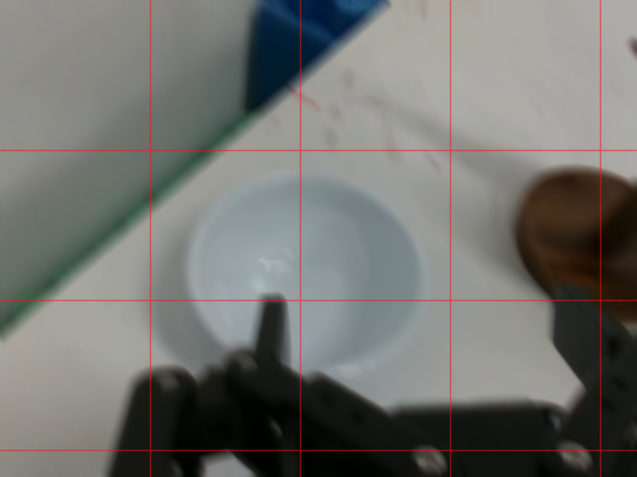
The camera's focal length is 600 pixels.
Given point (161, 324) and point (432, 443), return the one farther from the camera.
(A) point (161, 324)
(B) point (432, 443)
A
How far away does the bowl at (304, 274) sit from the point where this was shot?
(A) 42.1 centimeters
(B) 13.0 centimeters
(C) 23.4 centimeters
A
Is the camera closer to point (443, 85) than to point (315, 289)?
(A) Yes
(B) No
B
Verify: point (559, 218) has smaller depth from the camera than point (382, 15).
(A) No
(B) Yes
B
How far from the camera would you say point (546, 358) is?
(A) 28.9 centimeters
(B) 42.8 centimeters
B
